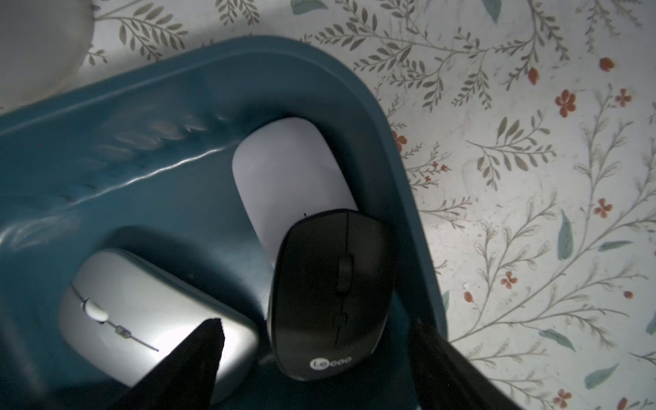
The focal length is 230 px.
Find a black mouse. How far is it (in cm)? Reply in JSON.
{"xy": [333, 279], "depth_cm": 9.5}
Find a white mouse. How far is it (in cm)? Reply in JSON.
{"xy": [290, 181], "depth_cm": 12.5}
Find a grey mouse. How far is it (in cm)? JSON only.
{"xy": [131, 311], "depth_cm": 12.0}
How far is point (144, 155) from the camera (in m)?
0.124
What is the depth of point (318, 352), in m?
0.105
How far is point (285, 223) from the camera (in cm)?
12.6
